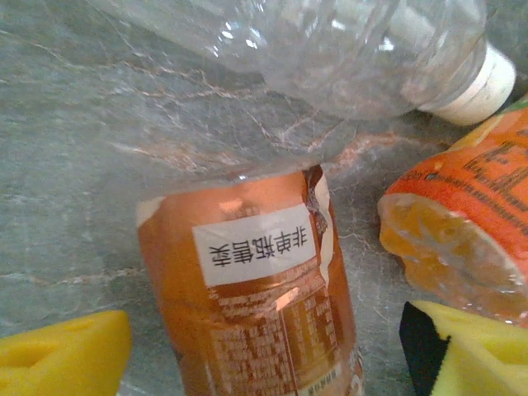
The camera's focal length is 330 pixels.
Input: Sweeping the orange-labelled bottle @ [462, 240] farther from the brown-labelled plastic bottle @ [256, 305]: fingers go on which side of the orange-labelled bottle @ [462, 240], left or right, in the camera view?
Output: left
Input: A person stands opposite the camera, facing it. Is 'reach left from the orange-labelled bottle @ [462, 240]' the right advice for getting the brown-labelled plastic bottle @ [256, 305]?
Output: no
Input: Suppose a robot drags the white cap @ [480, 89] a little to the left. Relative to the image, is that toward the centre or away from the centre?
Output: toward the centre
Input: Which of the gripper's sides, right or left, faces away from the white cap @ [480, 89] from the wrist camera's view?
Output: left
